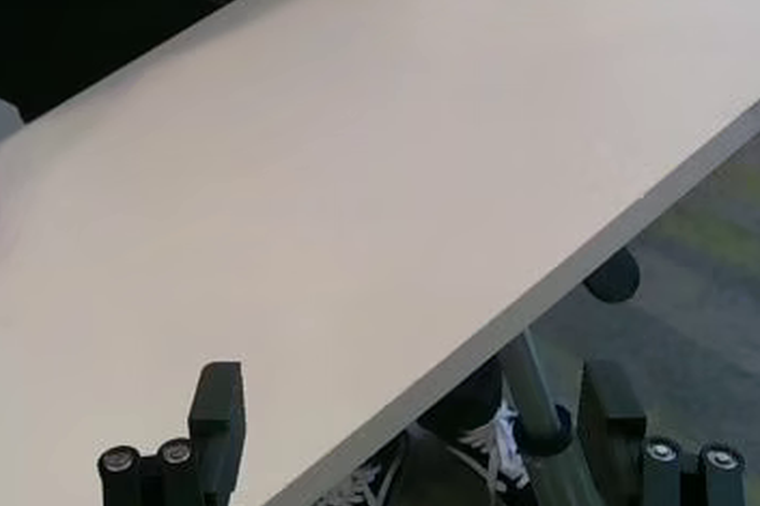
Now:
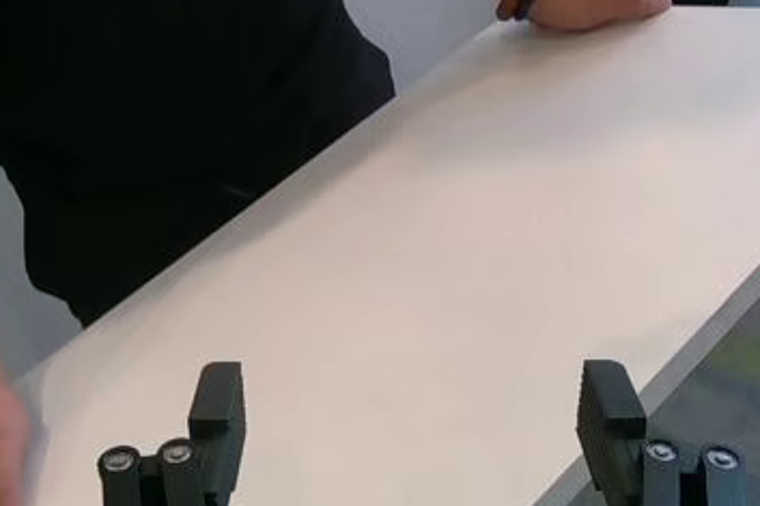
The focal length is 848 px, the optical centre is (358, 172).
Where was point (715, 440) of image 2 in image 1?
[674, 314]
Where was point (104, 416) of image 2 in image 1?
[58, 193]
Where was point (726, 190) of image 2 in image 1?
out of view
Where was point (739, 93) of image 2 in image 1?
out of view
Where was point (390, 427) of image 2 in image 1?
[371, 210]
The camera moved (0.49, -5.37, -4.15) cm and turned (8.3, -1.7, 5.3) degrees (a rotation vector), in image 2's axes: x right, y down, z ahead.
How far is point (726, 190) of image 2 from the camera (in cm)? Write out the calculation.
In image 1: out of view, so can't triangulate
Estimated depth ≈ 43.8 cm
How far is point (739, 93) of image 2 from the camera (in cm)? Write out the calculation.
In image 1: out of view, so can't triangulate
Estimated depth ≈ 50.7 cm
